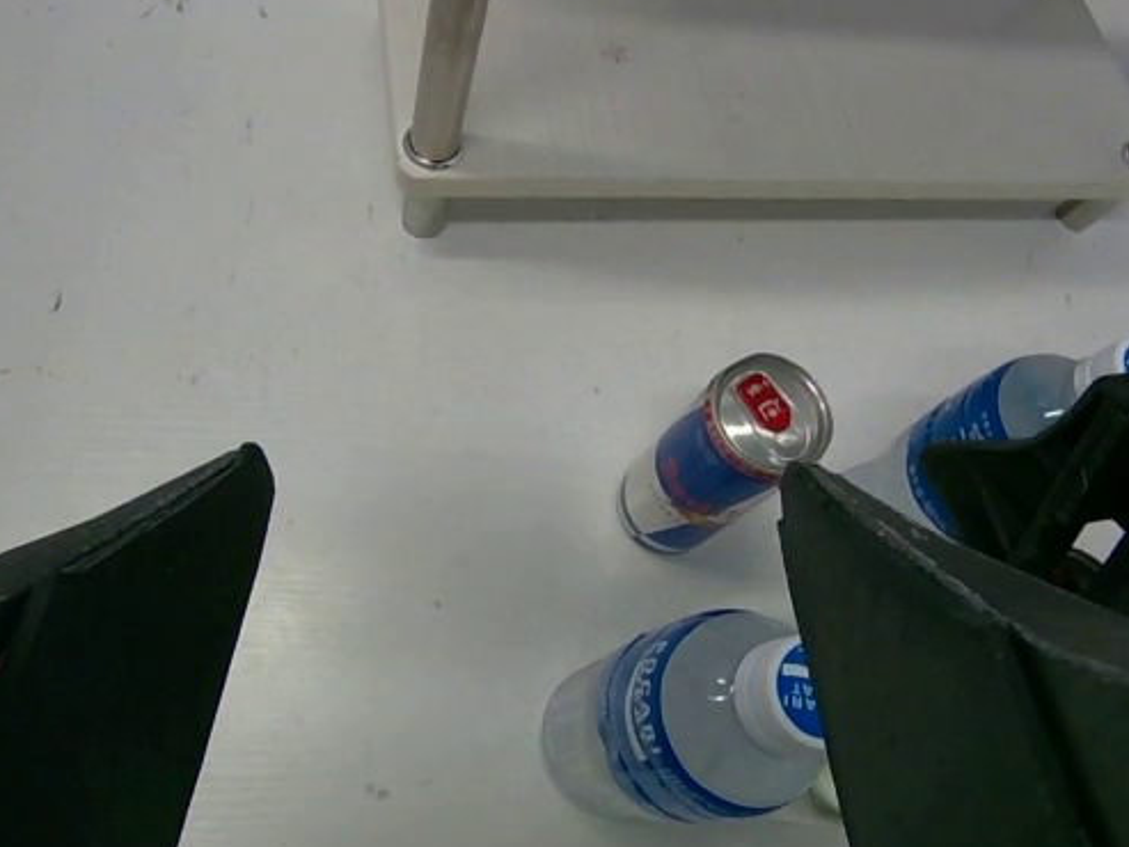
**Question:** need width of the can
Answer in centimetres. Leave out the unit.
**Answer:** 4.7

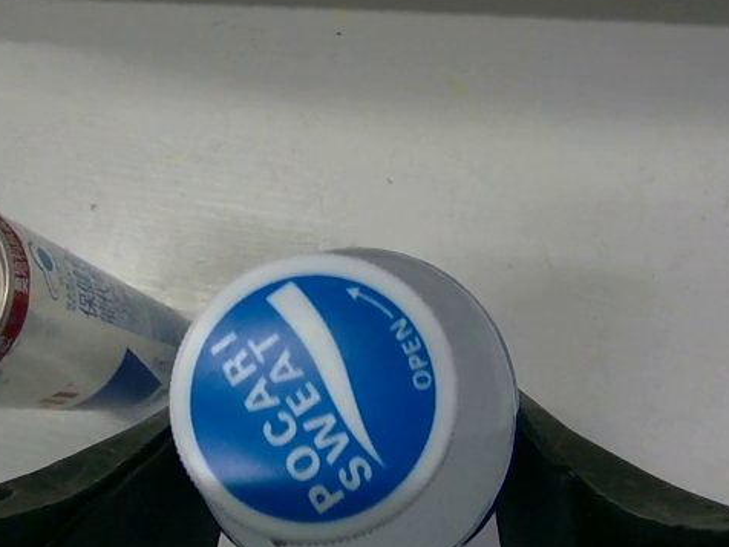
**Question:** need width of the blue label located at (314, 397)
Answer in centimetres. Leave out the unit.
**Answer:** 3.7

